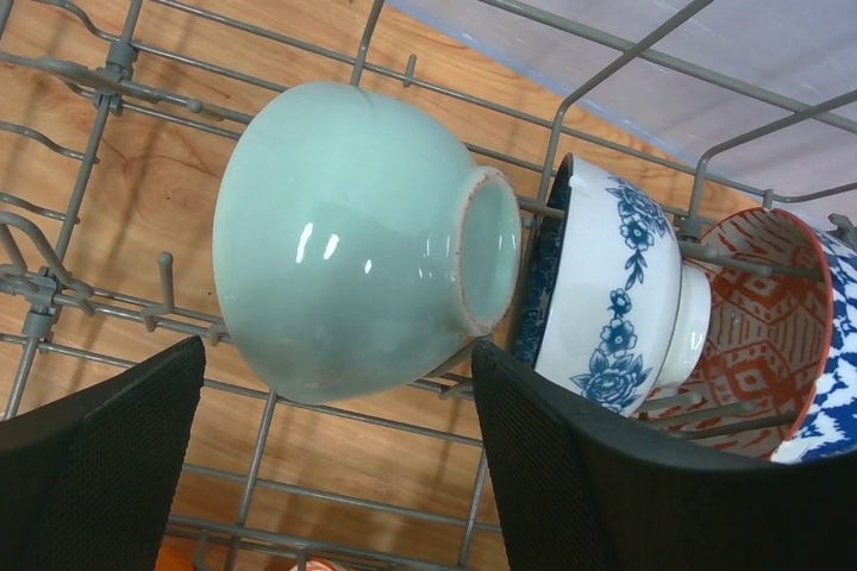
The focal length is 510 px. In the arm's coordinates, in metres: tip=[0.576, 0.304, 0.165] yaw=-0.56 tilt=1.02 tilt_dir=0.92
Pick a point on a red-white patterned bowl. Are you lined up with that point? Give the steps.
Red-white patterned bowl: at (763, 359)
Where the gripper would land if it went straight down: (336, 349)
Offset right in the image: about 0.211 m
Offset up in the image: about -0.003 m
Image right, in the arm's axes = (cos(yaw), sin(yaw)) = (cos(-0.56), sin(-0.56)) = (0.847, -0.531)
Image up, in the arm's axes = (-sin(yaw), cos(yaw)) = (0.531, 0.847)
Move = offset right * image right + offset up * image up = 0.211 * (0.847, -0.531) + (-0.003) * (0.531, 0.847) = (0.177, -0.115) m
Target = tip + move = (0.576, 0.304) + (0.177, -0.115) = (0.753, 0.189) m
Distance to move = sqrt(0.177^2 + (-0.115)^2) = 0.211 m
Lined up (within 0.02 m)? 0.211 >= 0.02, so no
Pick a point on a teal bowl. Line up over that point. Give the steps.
Teal bowl: at (367, 237)
Where the gripper would land if it went straight down: (336, 349)
Offset right in the image: about 0.005 m
Offset up in the image: about 0.029 m
Image right, in the arm's axes = (cos(yaw), sin(yaw)) = (cos(-0.56), sin(-0.56)) = (0.847, -0.531)
Image up, in the arm's axes = (-sin(yaw), cos(yaw)) = (0.531, 0.847)
Move = offset right * image right + offset up * image up = 0.005 * (0.847, -0.531) + 0.029 * (0.531, 0.847) = (0.020, 0.022) m
Target = tip + move = (0.576, 0.304) + (0.020, 0.022) = (0.596, 0.326) m
Distance to move = sqrt(0.020^2 + 0.022^2) = 0.030 m
Lined up to begin with (within 0.02 m)? 0.030 >= 0.02, so no
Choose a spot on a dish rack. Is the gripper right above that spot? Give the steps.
Dish rack: at (48, 286)
Where the gripper would land if it went straight down: (336, 349)
Offset right in the image: about -0.118 m
Offset up in the image: about 0.029 m
Image right, in the arm's axes = (cos(yaw), sin(yaw)) = (cos(-0.56), sin(-0.56)) = (0.847, -0.531)
Image up, in the arm's axes = (-sin(yaw), cos(yaw)) = (0.531, 0.847)
Move = offset right * image right + offset up * image up = -0.118 * (0.847, -0.531) + 0.029 * (0.531, 0.847) = (-0.085, 0.087) m
Target = tip + move = (0.576, 0.304) + (-0.085, 0.087) = (0.491, 0.391) m
Distance to move = sqrt((-0.085)^2 + 0.087^2) = 0.122 m
Lined up (within 0.02 m)? 0.122 >= 0.02, so no
